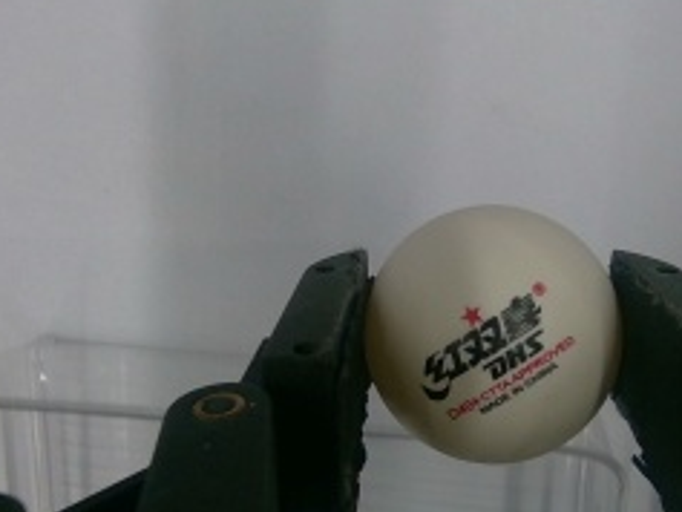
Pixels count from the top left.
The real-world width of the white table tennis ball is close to 3.6 cm.
